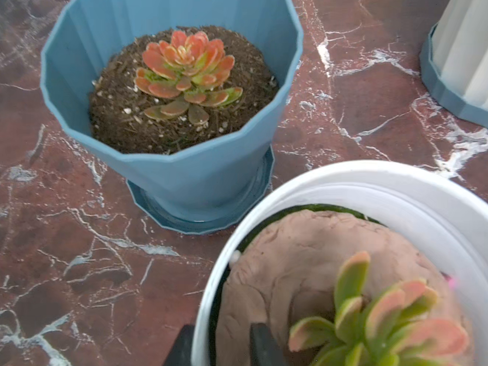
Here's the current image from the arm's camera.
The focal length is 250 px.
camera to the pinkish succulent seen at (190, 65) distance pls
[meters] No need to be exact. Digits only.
0.15
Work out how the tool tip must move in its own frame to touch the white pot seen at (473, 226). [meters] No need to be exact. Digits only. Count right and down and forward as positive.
[0.09, -0.04, 0.01]
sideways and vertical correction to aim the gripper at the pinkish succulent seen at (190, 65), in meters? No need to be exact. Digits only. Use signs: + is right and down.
[-0.02, -0.08]
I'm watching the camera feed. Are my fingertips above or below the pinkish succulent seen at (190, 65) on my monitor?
below
